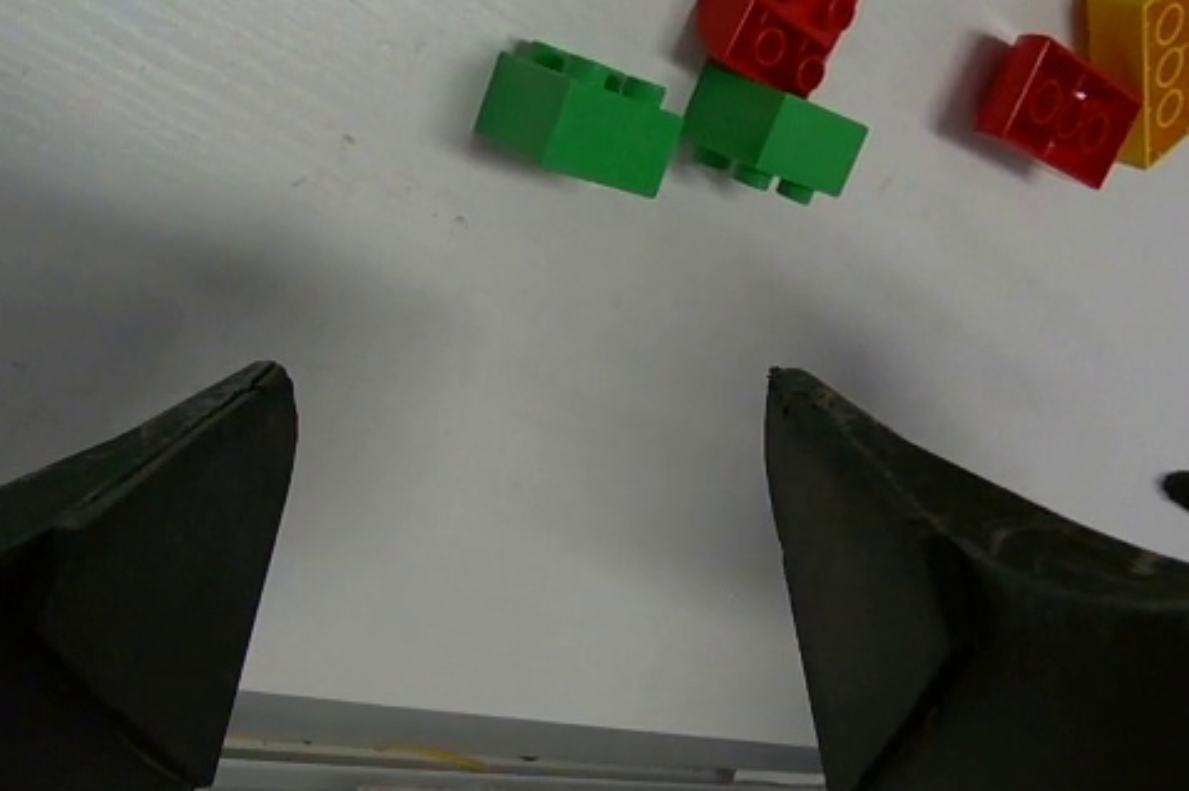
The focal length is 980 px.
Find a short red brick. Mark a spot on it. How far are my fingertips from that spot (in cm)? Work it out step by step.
Where the fingertips would meet: at (525, 388), depth ≈ 14.9 cm
Short red brick: at (1055, 110), depth ≈ 29.5 cm
Ahead = object depth - fingertip depth = 29.5 - 14.9 = 14.6 cm
Right of the fingertips ≈ 15.6 cm
Down from the fingertips ≈ -6.8 cm
Total distance = sqrt(ahead^2 + right^2 + down^2) = sqrt(14.6^2 + 15.6^2 + (-6.8)^2) = 22.4 cm
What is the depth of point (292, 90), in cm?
19.9
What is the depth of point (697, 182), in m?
0.263
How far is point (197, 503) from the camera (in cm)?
11.1
